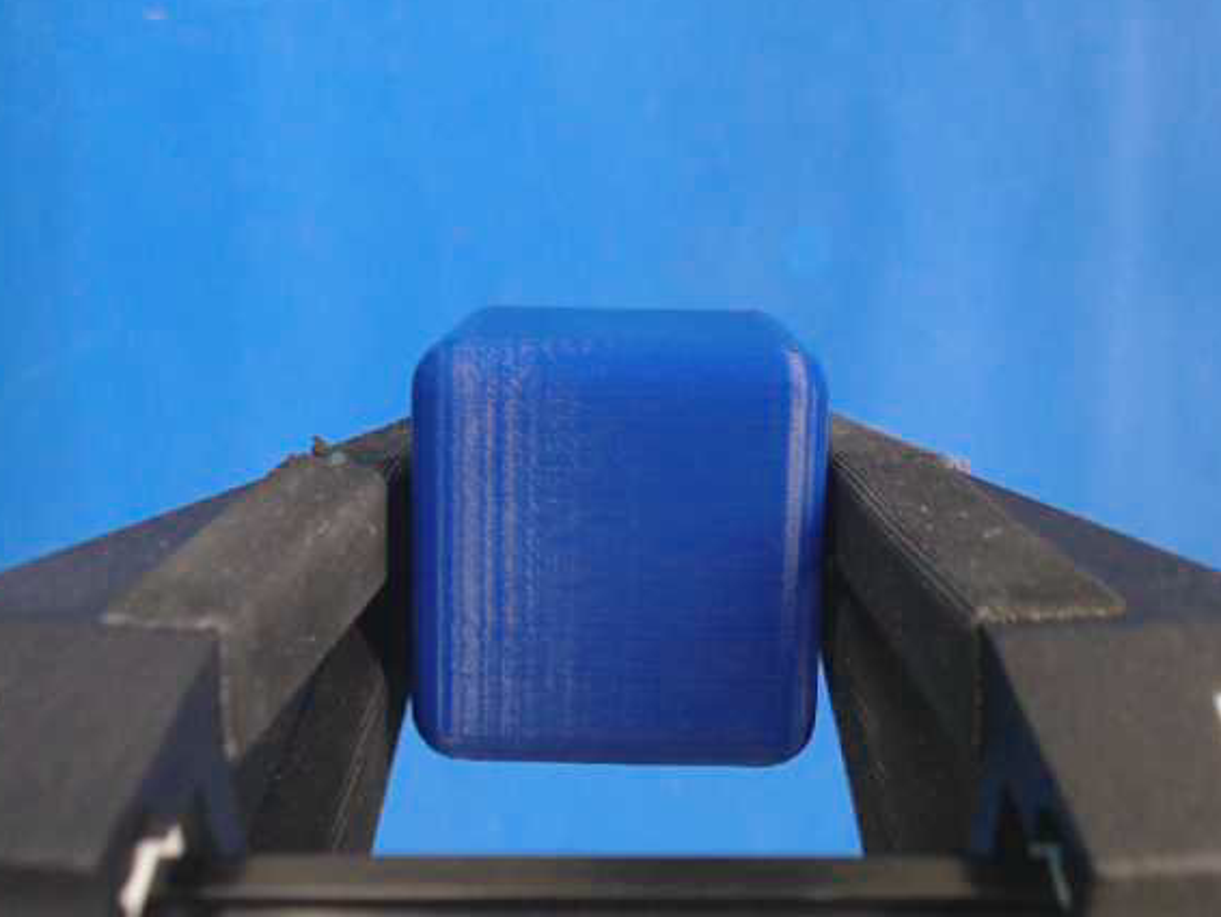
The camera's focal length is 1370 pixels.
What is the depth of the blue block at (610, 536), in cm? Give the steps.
Physical span ≈ 3.9 cm
Edges: (409, 533), (824, 540)
Apparent span = √((824 - 409)² + (540 - 533)²) = 415 px
Depth = focal length · physical span / apparent span = 1370 · 3.9 / 415 = 12.9 cm
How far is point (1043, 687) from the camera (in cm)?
8.8
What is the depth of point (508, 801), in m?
0.37
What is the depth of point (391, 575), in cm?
13.5
